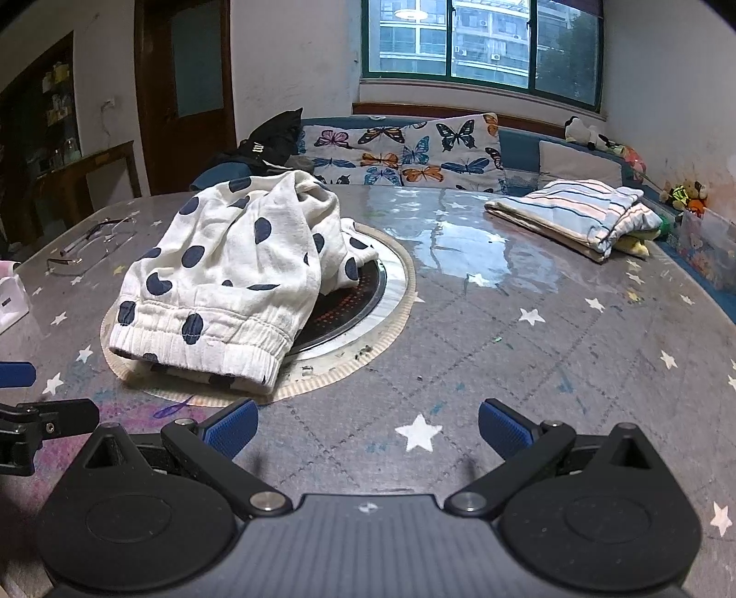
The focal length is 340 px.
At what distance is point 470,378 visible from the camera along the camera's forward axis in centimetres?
21.7

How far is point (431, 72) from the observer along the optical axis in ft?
7.321

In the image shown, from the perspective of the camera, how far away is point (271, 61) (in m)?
1.709

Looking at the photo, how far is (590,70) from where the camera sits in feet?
6.108

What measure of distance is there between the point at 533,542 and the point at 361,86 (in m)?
2.859

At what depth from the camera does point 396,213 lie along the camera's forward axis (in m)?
0.470

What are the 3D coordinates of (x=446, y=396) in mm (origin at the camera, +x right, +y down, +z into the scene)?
(49, 48, 205)

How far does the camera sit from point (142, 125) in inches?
77.53

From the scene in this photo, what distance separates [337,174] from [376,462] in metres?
1.778

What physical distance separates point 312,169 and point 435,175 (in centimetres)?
67.9

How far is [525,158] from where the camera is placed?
1756 mm

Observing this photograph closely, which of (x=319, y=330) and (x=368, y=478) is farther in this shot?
(x=319, y=330)

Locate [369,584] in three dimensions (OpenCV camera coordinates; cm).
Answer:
(0.0, 3.9, 3.9)

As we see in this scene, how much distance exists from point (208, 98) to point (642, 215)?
2.893 meters

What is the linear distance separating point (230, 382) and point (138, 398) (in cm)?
6.7

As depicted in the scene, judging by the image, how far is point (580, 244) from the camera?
0.377 m

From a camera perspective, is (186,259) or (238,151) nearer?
(186,259)

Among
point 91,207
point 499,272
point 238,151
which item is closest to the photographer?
point 499,272

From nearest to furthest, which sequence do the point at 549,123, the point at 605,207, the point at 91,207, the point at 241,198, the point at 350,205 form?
the point at 241,198
the point at 605,207
the point at 350,205
the point at 549,123
the point at 91,207

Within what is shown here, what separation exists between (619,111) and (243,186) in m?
3.012

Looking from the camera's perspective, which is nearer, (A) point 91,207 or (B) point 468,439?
(B) point 468,439

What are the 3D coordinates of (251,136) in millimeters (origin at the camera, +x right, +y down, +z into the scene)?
(-745, -1165, 1886)

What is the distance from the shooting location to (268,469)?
0.164 metres
